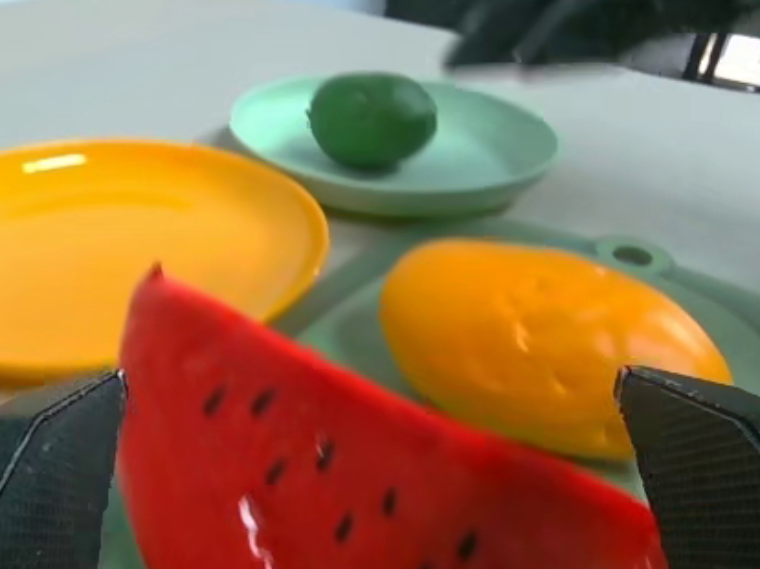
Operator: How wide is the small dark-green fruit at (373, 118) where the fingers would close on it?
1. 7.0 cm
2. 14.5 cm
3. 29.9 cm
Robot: 1
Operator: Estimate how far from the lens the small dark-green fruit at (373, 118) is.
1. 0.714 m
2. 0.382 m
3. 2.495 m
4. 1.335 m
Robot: 2
